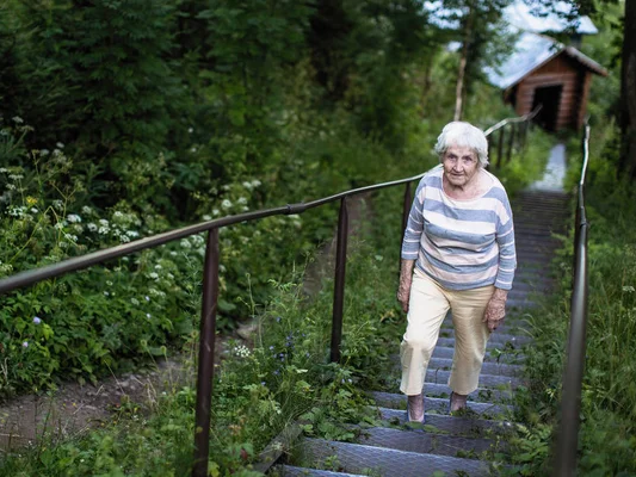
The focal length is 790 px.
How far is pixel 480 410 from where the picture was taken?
169 inches

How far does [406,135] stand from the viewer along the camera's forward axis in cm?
1548

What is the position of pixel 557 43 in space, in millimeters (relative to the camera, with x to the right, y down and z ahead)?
(3329, -2708, 10927)

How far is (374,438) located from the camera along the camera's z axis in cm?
387

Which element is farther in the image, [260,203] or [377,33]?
[377,33]

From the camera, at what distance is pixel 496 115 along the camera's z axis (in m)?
26.4

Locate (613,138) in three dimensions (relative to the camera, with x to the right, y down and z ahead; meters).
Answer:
(4.60, -1.55, 12.24)

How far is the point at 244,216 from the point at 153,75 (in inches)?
180

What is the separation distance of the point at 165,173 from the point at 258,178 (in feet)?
6.08

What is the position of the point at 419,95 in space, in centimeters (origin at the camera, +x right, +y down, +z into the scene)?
(249, -351, 1936)

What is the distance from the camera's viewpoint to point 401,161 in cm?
1374

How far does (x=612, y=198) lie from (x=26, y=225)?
22.6ft

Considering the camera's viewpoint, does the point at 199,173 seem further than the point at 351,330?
Yes

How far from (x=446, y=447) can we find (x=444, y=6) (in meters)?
13.8

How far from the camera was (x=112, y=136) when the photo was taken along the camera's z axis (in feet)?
23.4

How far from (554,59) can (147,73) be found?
82.2ft

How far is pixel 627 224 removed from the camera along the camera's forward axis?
8.03 metres

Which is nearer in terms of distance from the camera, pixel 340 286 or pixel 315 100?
pixel 340 286

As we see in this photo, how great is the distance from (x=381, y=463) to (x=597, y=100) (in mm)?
34038

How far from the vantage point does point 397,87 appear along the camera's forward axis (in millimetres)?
15350

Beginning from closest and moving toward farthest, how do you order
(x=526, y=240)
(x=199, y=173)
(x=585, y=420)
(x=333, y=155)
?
1. (x=585, y=420)
2. (x=199, y=173)
3. (x=526, y=240)
4. (x=333, y=155)

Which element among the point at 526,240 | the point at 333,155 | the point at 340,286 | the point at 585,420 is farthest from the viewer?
the point at 333,155

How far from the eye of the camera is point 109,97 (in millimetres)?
7158
